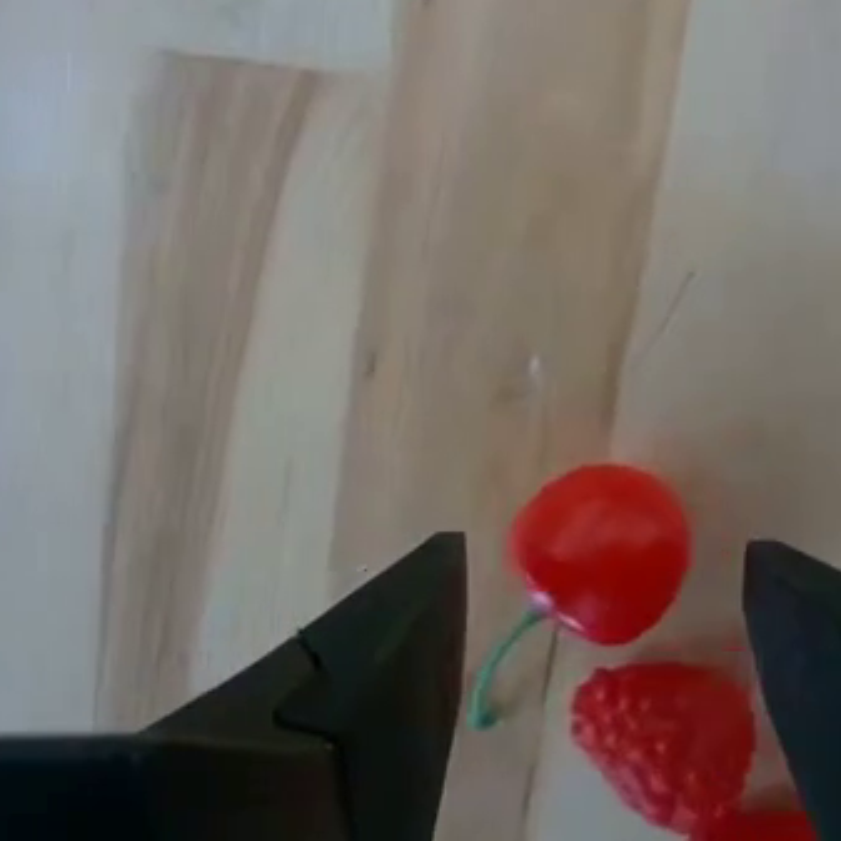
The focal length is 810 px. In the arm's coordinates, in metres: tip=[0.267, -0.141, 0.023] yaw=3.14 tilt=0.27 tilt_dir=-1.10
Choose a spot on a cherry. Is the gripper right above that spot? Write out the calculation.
Cherry: pixel (602, 547)
Spot straight below the gripper: (609, 566)
Offset right in the image ≈ -0.001 m
Offset up in the image ≈ 0.003 m
Image right, in the arm's axes = (cos(yaw), sin(yaw)) = (cos(3.14), sin(3.14)) = (-1.000, 0.002)
Image up, in the arm's axes = (-sin(yaw), cos(yaw)) = (-0.002, -1.000)
Move = offset right × image right + offset up × image up = -0.001 × (-1.000, 0.002) + 0.003 × (-0.002, -1.000) = (0.001, -0.003) m
Goal = tip + move = (0.267, -0.141) + (0.001, -0.003) = (0.268, -0.144) m
Length of the move = √(0.001² + (-0.003)²) = 0.003 m
Lined up (within 0.02 m)? 0.003 < 0.02, so yes
